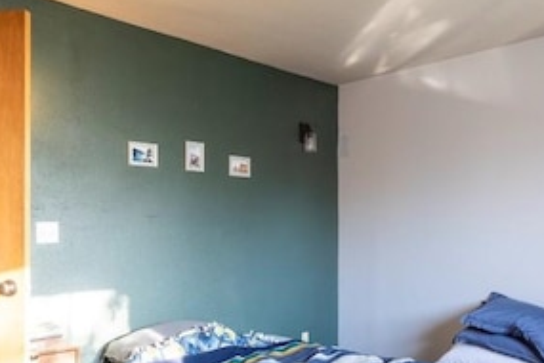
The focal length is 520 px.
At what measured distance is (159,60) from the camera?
3.51 metres

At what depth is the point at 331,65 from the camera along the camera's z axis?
407cm

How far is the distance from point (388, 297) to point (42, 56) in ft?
9.60

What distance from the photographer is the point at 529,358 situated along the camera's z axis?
2.74 meters

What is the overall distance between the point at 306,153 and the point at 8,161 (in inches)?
98.3

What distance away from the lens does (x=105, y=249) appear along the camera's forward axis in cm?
320

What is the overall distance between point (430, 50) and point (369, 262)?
1.78 m

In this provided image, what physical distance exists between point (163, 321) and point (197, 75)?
1659 millimetres

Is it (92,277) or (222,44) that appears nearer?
(92,277)

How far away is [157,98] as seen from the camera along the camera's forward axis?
11.4ft

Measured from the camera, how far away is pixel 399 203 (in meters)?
4.10

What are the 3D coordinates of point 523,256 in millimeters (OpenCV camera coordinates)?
(1723, 515, 3316)

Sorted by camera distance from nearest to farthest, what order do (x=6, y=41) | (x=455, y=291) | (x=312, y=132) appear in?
(x=6, y=41) → (x=455, y=291) → (x=312, y=132)

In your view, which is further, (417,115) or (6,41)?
(417,115)

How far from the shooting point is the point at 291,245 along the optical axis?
13.8ft

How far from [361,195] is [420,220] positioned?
0.63 metres

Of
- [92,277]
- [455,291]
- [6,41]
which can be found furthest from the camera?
[455,291]

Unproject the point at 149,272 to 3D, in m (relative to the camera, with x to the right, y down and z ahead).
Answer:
(-0.74, 0.58, 3.39)

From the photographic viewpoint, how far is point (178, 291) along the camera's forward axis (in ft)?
11.6

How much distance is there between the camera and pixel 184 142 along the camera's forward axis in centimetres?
361

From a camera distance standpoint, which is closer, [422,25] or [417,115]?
[422,25]

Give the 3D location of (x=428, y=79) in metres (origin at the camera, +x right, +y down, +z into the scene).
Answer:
(1.23, -0.78, 3.95)

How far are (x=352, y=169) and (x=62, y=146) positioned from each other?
2343 millimetres
